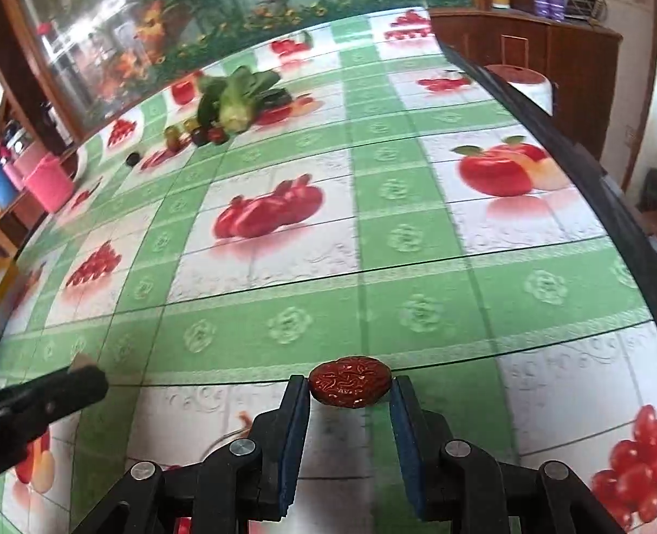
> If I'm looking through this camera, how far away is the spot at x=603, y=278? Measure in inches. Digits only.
5.2
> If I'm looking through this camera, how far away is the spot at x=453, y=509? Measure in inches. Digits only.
2.3
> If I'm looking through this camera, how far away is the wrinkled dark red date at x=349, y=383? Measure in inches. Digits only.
4.4
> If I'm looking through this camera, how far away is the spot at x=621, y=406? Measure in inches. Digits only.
3.6
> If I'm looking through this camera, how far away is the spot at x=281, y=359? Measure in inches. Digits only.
6.1
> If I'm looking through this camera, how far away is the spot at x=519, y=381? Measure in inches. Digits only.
4.6
